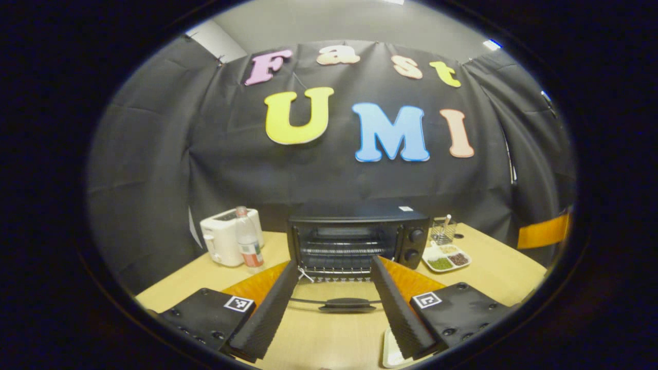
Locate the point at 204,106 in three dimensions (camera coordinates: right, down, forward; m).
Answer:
(-0.813, -0.609, 0.714)

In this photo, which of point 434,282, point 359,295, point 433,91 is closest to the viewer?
point 434,282

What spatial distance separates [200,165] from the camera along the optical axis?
2.368ft

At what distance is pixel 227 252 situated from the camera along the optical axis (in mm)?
421

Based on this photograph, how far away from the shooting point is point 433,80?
2.139ft

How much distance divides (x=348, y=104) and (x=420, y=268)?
2.692 ft

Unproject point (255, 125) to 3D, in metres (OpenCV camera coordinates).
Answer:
(-0.371, -0.359, 0.711)

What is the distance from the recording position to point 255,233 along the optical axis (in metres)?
0.43

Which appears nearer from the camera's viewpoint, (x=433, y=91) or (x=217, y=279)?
(x=217, y=279)

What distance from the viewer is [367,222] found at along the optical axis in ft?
1.20

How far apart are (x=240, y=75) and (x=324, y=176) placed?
96.6cm

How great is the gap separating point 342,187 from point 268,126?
48.8 centimetres

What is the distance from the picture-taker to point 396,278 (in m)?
0.10

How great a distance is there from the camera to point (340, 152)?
71.6 centimetres

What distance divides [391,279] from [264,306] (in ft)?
0.30

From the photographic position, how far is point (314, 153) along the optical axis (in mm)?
723

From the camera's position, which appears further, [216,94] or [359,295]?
[216,94]

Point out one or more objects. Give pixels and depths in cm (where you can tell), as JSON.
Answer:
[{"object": "white toaster", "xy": [223, 237], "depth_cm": 41.0}, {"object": "plastic bottle", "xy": [249, 245], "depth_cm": 40.5}, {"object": "wire holder", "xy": [443, 231]}, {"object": "handle", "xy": [347, 305], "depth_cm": 25.2}, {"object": "black electric oven", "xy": [355, 239]}]
